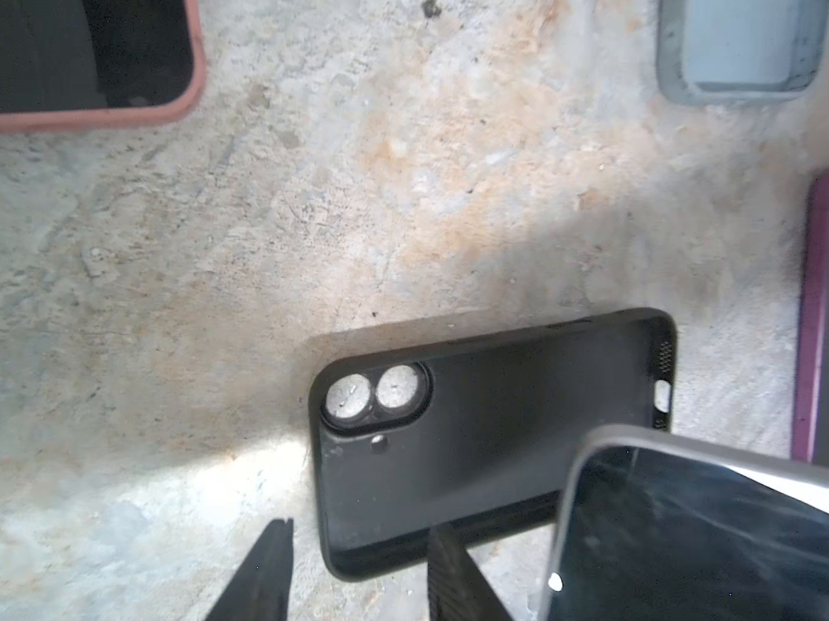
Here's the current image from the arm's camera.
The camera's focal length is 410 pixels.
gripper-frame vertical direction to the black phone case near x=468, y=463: down
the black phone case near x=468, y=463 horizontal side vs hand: right
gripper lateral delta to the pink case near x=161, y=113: 4.9 centimeters to the left
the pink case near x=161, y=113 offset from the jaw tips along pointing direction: 5.1 centimeters
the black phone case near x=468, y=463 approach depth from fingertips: 5.0 centimeters
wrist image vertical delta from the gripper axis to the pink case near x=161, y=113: 8.3 centimeters up
